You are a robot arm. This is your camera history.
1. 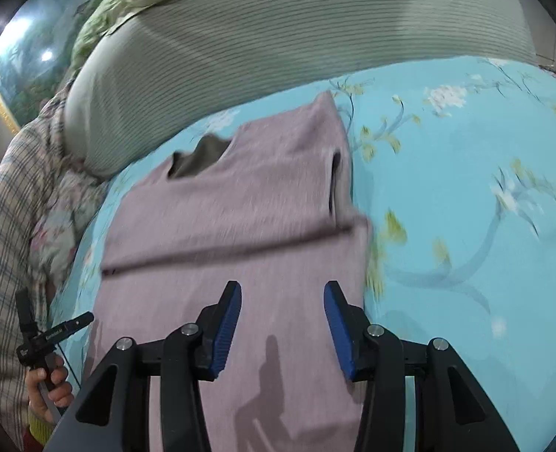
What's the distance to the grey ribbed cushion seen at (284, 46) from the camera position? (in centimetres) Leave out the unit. 30.6
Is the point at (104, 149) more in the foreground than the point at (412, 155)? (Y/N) N.
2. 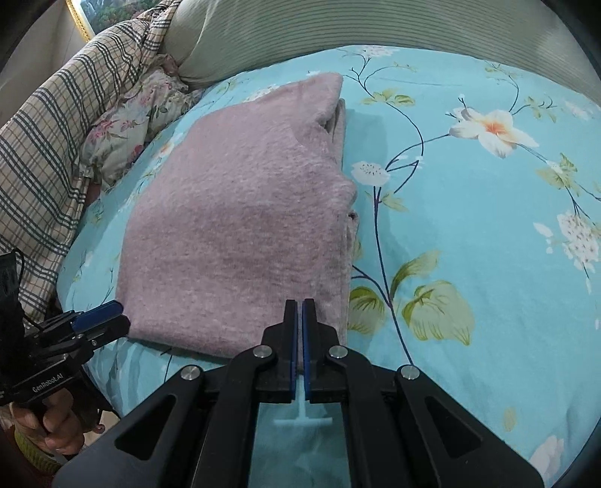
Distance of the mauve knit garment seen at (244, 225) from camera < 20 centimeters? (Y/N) Y.
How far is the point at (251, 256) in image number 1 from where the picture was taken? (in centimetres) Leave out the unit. 21.7
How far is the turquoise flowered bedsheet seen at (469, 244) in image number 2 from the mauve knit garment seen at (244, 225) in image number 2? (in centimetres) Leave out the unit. 14.1
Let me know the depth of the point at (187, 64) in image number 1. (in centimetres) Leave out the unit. 33.3
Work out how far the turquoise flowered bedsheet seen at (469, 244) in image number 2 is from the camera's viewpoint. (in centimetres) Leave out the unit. 12.0
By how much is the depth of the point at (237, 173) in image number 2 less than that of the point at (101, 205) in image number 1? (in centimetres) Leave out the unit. 41.4
